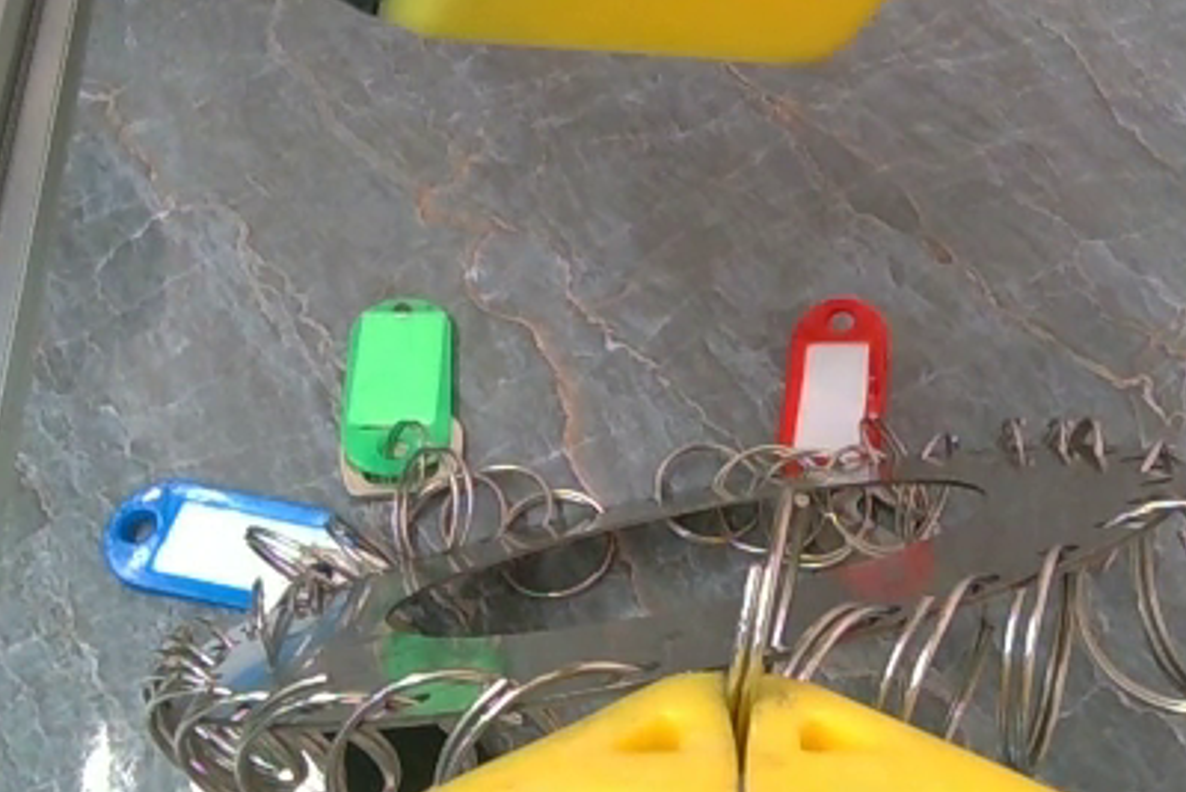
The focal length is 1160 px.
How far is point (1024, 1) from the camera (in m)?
0.376
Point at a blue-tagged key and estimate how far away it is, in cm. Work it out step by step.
Position in the image: (206, 544)
Opposite edges: (209, 608), (231, 491)
Size in pixels = sqrt((231 - 209)^2 + (608 - 491)^2) = 119 px
Physical size ≈ 2.3 cm
Depth = focal length * physical size / size in pixels = 1160 * 2.3 / 119 = 22.4 cm
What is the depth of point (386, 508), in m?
0.232
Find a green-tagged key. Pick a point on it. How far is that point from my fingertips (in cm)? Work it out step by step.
Where the fingertips would meet: pixel (754, 738), depth ≈ 9.3 cm
Green-tagged key: pixel (398, 387), depth ≈ 24.3 cm
Ahead = object depth - fingertip depth = 24.3 - 9.3 = 15.0 cm
Right of the fingertips ≈ -7.4 cm
Down from the fingertips ≈ -1.7 cm
Distance = sqrt(ahead^2 + right^2 + down^2) = sqrt(15.0^2 + (-7.4)^2 + (-1.7)^2) = 16.8 cm
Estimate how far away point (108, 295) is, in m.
0.263
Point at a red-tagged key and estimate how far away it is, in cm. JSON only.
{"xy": [834, 378], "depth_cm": 25.5}
